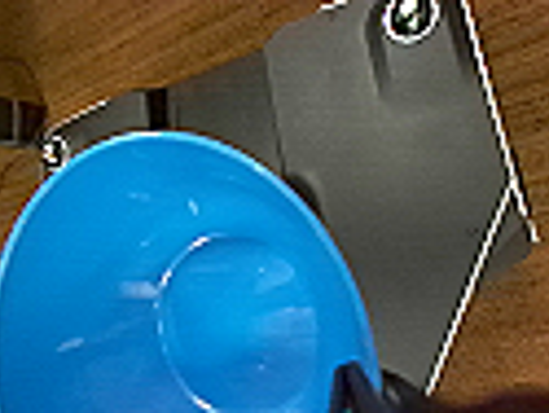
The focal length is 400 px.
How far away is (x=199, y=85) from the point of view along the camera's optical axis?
0.603 meters

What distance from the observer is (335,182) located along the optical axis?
0.435 m

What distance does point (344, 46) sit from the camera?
447 mm

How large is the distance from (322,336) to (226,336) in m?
0.051

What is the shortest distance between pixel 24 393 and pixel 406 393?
152mm

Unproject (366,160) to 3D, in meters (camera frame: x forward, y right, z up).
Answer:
(0.422, 0.100, 0.050)

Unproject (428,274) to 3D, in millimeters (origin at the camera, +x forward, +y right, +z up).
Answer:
(374, 149, -66)

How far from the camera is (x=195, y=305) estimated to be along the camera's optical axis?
0.647 ft

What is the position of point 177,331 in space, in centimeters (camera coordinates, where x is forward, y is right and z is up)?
(19.9, -4.7, -6.2)

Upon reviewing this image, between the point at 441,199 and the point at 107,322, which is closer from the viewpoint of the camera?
the point at 107,322

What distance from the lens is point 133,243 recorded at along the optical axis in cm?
18.5

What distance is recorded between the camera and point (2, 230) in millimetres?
1044

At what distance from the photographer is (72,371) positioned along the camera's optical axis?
0.576 feet

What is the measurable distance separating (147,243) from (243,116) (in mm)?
381

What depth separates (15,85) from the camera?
0.969 metres

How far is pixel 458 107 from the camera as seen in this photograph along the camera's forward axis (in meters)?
0.387

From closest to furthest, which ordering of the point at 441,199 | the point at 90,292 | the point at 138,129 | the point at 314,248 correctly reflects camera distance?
the point at 314,248 → the point at 90,292 → the point at 441,199 → the point at 138,129

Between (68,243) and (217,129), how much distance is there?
0.409 m

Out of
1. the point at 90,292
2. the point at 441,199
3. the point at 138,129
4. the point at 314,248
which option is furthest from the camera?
the point at 138,129

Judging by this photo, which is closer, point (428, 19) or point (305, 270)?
point (305, 270)

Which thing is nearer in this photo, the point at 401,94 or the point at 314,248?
the point at 314,248

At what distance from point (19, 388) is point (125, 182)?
0.093m

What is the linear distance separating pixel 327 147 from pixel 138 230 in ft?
0.979
